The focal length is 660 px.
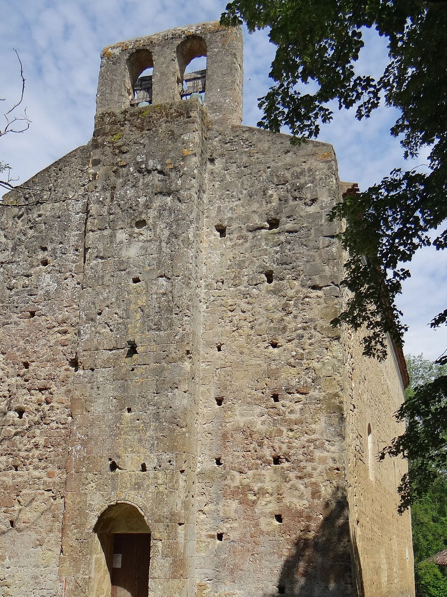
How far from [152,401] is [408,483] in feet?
16.0

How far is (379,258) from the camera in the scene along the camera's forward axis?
7.38m

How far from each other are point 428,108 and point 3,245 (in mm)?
9665

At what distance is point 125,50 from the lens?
14.4 metres

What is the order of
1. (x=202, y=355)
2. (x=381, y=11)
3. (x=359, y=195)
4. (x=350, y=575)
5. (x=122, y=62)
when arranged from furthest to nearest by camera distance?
(x=122, y=62)
(x=202, y=355)
(x=350, y=575)
(x=359, y=195)
(x=381, y=11)

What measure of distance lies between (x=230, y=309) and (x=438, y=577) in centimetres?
1951

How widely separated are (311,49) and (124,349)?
6446 mm

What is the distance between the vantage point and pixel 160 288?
11.7 metres

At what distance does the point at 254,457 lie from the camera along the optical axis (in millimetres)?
10670

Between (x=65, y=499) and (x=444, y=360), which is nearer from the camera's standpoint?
(x=444, y=360)

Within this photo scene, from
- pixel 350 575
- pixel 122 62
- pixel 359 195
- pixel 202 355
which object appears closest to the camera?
pixel 359 195

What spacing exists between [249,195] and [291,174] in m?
0.86

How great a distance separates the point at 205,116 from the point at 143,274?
11.7ft

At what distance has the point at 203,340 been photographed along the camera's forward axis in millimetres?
11703

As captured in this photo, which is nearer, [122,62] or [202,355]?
[202,355]

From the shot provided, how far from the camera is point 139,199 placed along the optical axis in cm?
1246

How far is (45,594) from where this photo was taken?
1105cm

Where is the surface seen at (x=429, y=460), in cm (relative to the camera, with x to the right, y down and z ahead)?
(223, 175, 715)

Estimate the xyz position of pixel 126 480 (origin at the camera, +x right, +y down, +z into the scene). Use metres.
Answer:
(-1.59, 2.98, 10.70)

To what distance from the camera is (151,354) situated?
37.0 ft

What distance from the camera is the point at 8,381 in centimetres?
1262

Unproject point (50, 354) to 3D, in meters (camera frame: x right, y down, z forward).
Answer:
(-3.31, 1.06, 12.51)

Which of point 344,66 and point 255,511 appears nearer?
point 344,66
